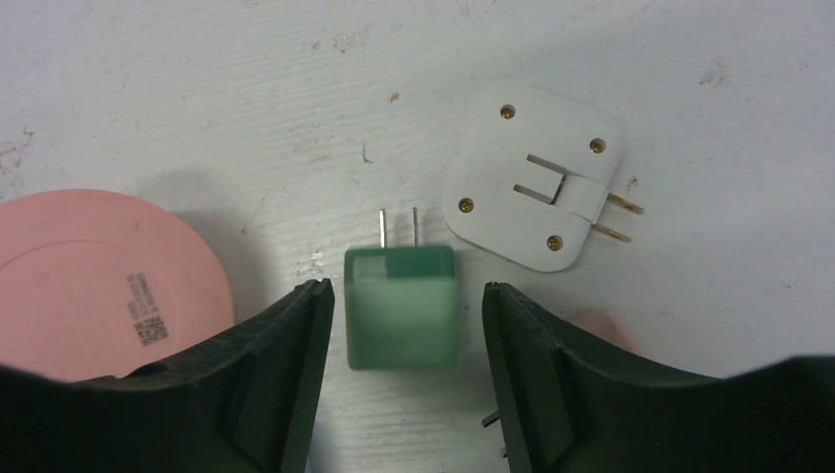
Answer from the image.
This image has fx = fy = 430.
Which way along the image's horizontal axis does the green plug need to go to meet the white flat adapter? Reply with left or right. Right
Which way, up or down in the image, would the white flat adapter have to slide to end up at the green plug? Down
In this image, should the gripper shift left or right to widen the gap between itself and the pink round disc? Right
Picture-wise, is the pink round disc up or down from the white flat adapter? Down
Is 60 millimeters forward too far, in the sense that the gripper's fingertips would go past the white flat adapter? Reply YES or NO. YES
